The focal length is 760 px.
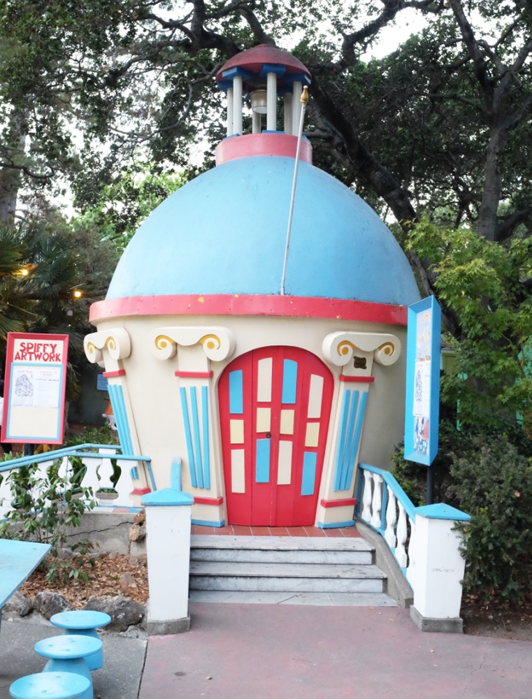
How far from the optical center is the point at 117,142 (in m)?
14.9

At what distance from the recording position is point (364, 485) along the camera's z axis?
8.72 metres

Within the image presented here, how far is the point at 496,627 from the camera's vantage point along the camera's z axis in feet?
21.3

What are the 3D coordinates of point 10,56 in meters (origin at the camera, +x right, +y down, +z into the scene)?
(-5.34, -6.14, 15.85)

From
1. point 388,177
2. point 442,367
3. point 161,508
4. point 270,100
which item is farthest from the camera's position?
point 442,367

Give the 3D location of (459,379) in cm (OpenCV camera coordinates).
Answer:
(227, 36, 888)

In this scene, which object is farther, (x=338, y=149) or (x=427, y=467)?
(x=338, y=149)

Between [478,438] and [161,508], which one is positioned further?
[478,438]

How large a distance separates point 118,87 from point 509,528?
1002 centimetres

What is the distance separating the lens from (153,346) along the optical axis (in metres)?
8.56

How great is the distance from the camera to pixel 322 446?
859 cm

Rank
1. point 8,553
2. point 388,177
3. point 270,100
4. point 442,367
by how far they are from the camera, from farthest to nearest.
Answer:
point 442,367
point 388,177
point 270,100
point 8,553

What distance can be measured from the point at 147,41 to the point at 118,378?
23.4 feet

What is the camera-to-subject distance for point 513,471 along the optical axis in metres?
6.63

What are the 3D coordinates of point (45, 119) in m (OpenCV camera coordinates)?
(-4.05, -4.21, 13.87)

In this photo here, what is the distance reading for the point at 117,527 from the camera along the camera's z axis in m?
8.50

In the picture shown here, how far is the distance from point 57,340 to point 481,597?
5.52m

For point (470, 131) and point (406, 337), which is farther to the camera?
point (470, 131)

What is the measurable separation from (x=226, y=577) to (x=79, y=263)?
9838mm

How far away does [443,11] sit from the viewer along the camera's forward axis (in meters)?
15.1

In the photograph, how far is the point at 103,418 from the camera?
25000mm

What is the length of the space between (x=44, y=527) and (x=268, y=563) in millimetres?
2301

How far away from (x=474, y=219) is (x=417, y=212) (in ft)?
4.39
